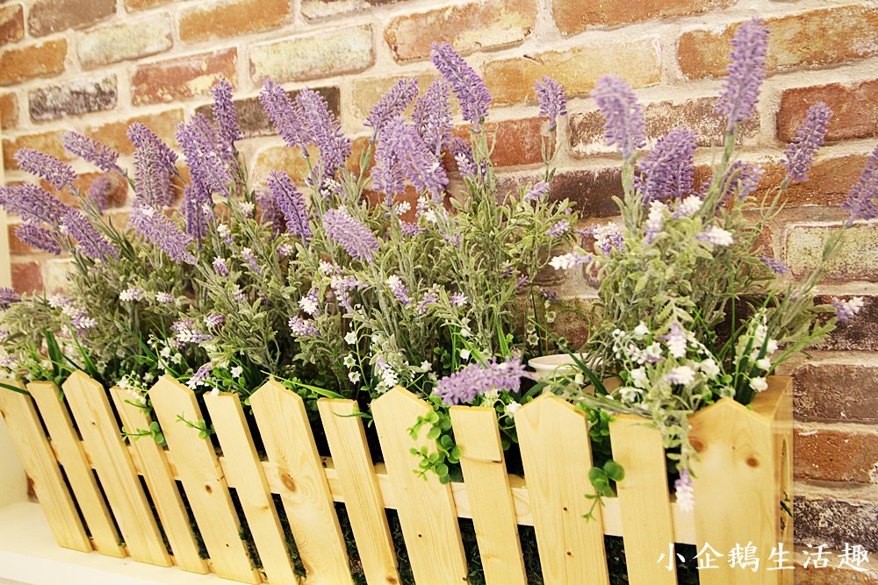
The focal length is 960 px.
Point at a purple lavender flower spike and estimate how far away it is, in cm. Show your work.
Location: (744, 73)
Opposite edges: (730, 131), (757, 18)
Apparent size = sqrt((757 - 730)**2 + (131 - 18)**2) = 116 px
Actual size ~ 8.0 cm
Depth = focal length * actual size / apparent size = 960 * 8.0 / 116 = 66.2 cm
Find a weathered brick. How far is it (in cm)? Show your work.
Location: (660, 125)
Opposite edges: (567, 132), (757, 118)
Apparent size = sqrt((757 - 567)**2 + (132 - 118)**2) = 191 px
Actual size ~ 16.3 cm
Depth = focal length * actual size / apparent size = 960 * 16.3 / 191 = 81.9 cm
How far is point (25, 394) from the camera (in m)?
0.956
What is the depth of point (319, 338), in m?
0.822
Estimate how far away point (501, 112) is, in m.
0.881
